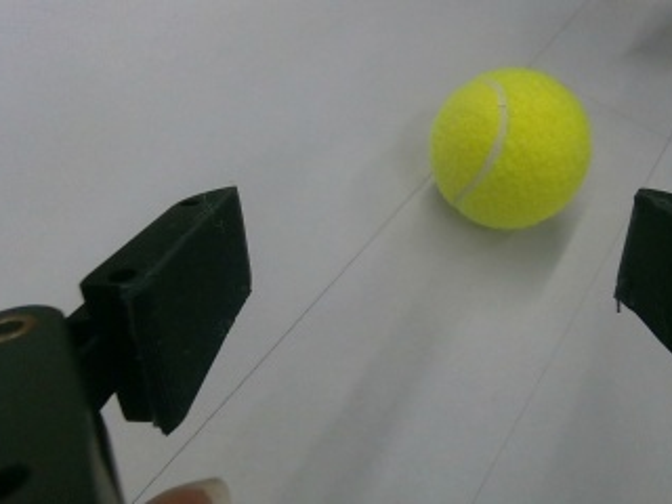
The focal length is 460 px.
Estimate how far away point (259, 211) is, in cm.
20.7
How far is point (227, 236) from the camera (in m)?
0.090
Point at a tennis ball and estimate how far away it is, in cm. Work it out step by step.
Position in the image: (511, 129)
Endpoints: (431, 149), (591, 149)
Size in the image = 591 - 431 = 160 px
Physical size ~ 6.3 cm
Depth = focal length * physical size / size in the image = 460 * 6.3 / 160 = 18.1 cm
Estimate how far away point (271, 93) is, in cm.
24.7
